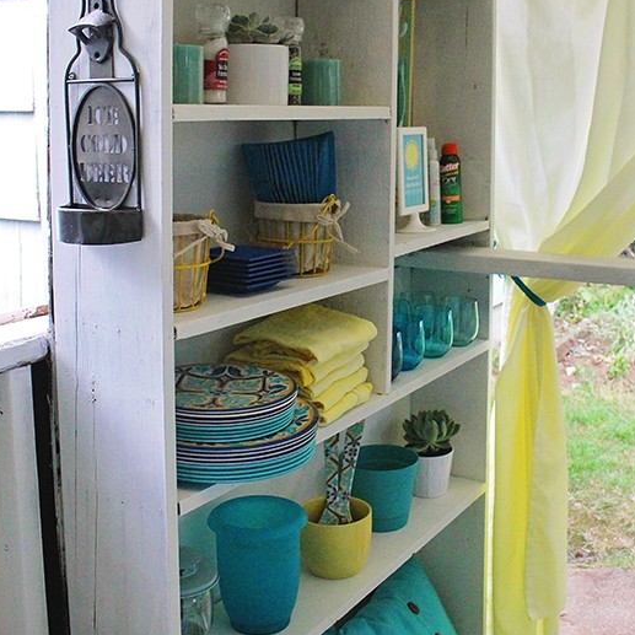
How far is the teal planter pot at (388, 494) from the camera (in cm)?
194.8
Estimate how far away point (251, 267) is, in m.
1.466
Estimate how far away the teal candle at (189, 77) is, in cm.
132.6
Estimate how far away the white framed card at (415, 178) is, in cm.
187.8
